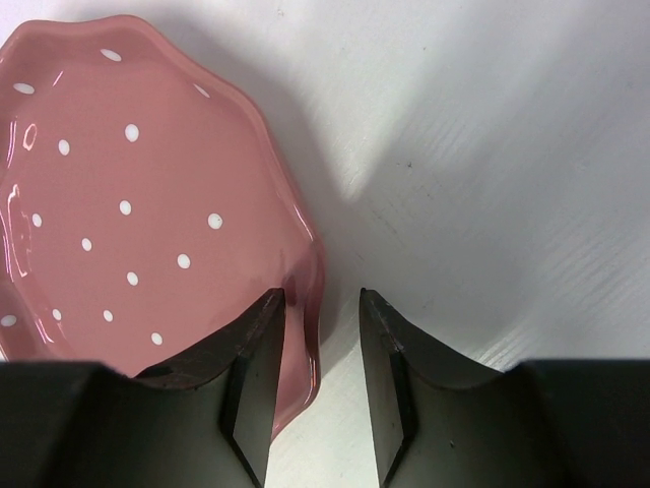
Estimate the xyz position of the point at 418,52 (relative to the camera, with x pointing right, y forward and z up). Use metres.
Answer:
(0.029, 0.119, 0.057)

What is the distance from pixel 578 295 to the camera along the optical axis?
0.12 m

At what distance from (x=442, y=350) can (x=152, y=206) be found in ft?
0.40

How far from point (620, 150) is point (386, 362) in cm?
8.7

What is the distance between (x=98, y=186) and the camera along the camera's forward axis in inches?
6.42

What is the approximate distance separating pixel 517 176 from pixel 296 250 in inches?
2.91

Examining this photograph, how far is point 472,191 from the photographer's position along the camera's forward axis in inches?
4.89

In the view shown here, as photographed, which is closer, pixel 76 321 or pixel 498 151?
pixel 498 151

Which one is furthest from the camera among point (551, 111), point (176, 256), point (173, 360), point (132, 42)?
point (176, 256)

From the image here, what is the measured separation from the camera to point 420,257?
135 millimetres

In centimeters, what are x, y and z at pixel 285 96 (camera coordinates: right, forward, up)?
(-1.2, 13.7, 5.0)

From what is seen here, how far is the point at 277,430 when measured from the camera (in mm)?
163

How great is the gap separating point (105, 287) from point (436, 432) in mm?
166

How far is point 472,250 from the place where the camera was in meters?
0.13

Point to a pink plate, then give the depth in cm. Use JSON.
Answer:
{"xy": [132, 203], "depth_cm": 15.9}

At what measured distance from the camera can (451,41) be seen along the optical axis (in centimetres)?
11.6

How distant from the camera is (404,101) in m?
0.12

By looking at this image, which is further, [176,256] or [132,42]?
[176,256]
